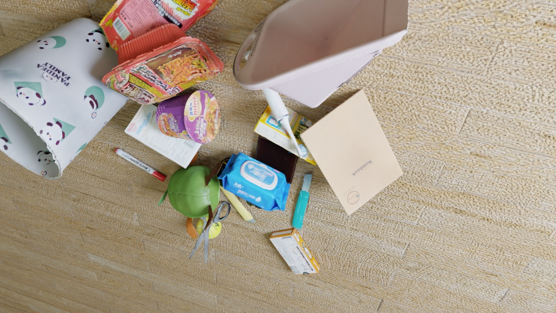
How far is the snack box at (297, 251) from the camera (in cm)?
106.5
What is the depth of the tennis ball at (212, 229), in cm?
107.3
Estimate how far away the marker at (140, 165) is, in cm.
103.8
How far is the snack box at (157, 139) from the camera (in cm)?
89.8
